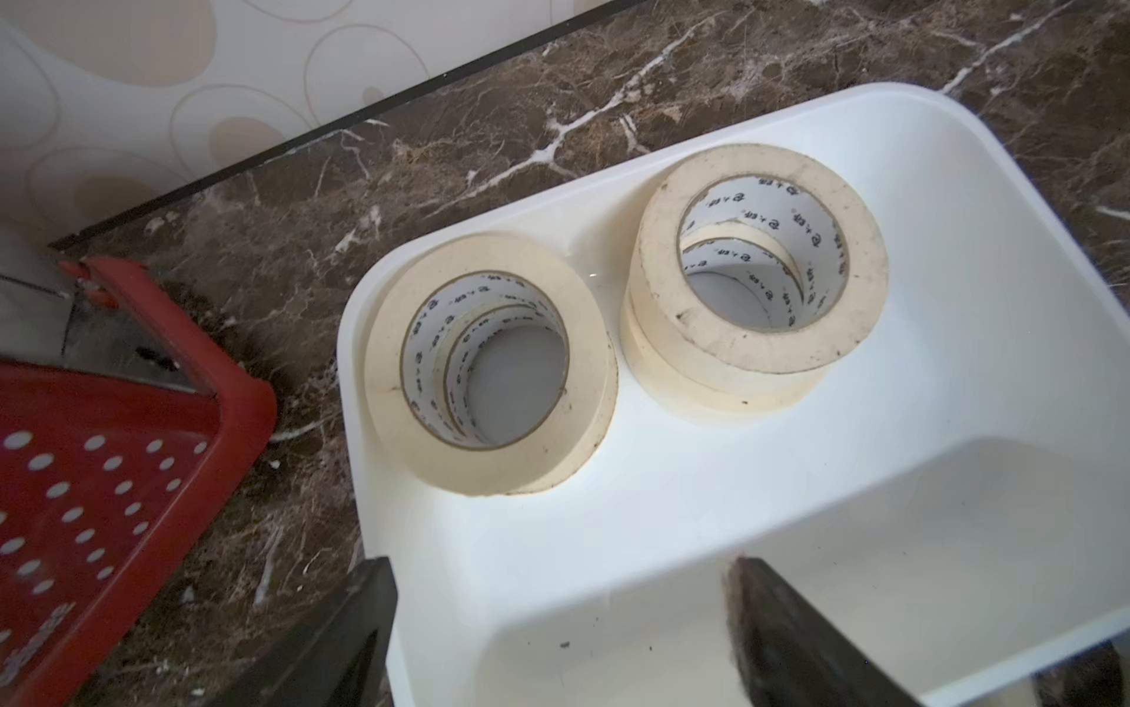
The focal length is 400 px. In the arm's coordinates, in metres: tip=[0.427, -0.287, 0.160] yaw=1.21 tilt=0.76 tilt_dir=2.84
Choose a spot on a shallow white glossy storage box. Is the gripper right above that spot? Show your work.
Shallow white glossy storage box: at (795, 490)
Where the gripper would land: (575, 518)
Gap right in the image ≈ 0.129 m
Gap up in the image ≈ 0.015 m
Image right, in the arm's axes = (cos(yaw), sin(yaw)) = (cos(1.21), sin(1.21)) = (0.353, 0.936)
Image up, in the arm's axes = (-sin(yaw), cos(yaw)) = (-0.936, 0.353)
Move = gap right × image right + gap up × image up = 0.129 × (0.353, 0.936) + 0.015 × (-0.936, 0.353) = (0.031, 0.126) m
New position = tip + move = (0.427, -0.287) + (0.031, 0.126) = (0.458, -0.161) m
Length of the move = √(0.031² + 0.126²) = 0.130 m
Lined up (within 0.02 m)? 0.130 ≥ 0.02, so no
